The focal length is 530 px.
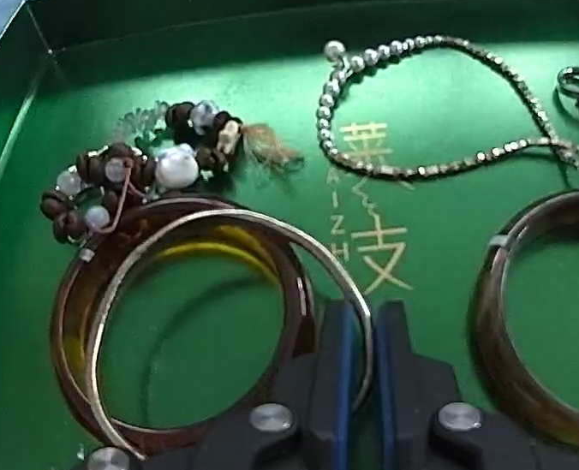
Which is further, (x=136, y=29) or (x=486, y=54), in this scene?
(x=136, y=29)

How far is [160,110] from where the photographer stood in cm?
18.4

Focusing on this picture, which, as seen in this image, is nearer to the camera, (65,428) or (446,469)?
(446,469)

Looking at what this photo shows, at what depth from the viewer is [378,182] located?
0.531 ft

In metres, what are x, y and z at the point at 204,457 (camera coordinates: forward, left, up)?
(0.073, 0.013, -0.033)

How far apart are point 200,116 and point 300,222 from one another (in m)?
0.051

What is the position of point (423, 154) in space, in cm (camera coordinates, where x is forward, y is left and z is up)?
(16.5, -4.3, 2.6)

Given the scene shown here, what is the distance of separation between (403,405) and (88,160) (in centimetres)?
12.4

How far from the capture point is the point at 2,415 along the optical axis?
136mm

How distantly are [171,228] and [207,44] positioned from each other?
10.2cm

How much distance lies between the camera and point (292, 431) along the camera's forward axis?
78 mm

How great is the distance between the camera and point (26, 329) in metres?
0.151

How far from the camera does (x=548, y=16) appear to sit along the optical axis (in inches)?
7.71

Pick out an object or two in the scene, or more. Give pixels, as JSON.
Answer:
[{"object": "brown bead bracelet", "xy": [141, 173]}, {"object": "amber bangle", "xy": [75, 327]}, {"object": "thin silver bangle", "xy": [234, 218]}, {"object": "silver chain necklace", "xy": [457, 112]}]

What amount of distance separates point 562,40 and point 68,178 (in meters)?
0.199

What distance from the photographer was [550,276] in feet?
0.445

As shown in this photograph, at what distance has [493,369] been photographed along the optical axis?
0.118 metres

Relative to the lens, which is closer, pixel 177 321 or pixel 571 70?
pixel 177 321
